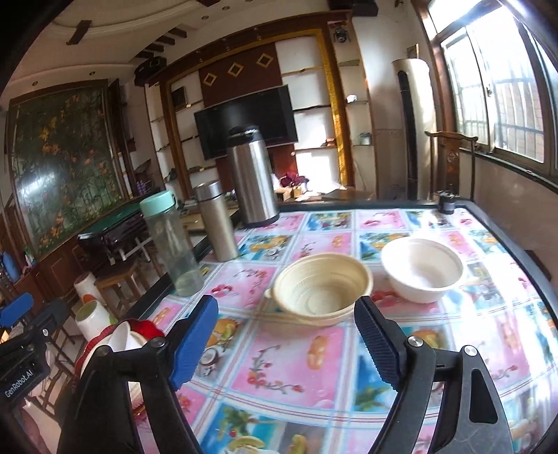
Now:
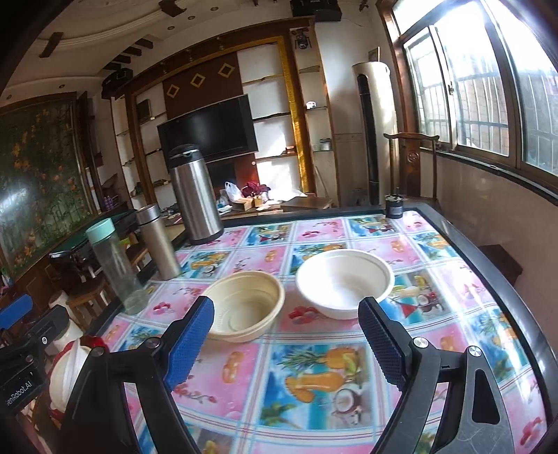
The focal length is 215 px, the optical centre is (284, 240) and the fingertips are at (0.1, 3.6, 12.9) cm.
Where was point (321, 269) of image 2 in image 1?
[402, 254]
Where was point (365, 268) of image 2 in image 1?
[437, 256]
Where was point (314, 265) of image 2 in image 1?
[394, 250]
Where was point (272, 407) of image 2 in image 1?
[366, 391]
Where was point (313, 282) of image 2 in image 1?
[397, 266]
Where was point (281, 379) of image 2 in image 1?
[371, 362]
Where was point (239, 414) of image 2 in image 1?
[331, 402]
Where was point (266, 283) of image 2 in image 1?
[347, 266]
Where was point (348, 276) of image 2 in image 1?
[422, 264]
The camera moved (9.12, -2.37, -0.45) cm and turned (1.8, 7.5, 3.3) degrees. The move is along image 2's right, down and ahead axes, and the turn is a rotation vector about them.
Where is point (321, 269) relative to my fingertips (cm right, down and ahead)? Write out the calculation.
Same point in image 1: (402, 254)
Lens distortion: too large to triangulate
Depth ~ 36.7 cm
Right of the camera = (x - centre x) * depth / focal length = (321 - 284) * 36.7 / 215 = 6.3 cm
Down from the camera = (y - centre y) * depth / focal length = (269 - 240) * 36.7 / 215 = 5.0 cm
Offset = (right, down, depth) - fingertips = (6.3, 5.0, 36.7) - (0.1, 3.6, 12.9) = (6.2, 1.4, 23.8) cm
Between the fingers? no
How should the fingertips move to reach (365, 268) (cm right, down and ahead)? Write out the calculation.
Same point in image 1: (437, 256)
Lens distortion: too large to triangulate
Depth ~ 35.2 cm
Right of the camera ~ 14.0 cm
Down from the camera ~ 4.8 cm
Offset = (right, down, depth) - fingertips = (14.0, 4.8, 35.2) - (0.1, 3.6, 12.9) = (13.9, 1.2, 22.3) cm
Between the fingers? no
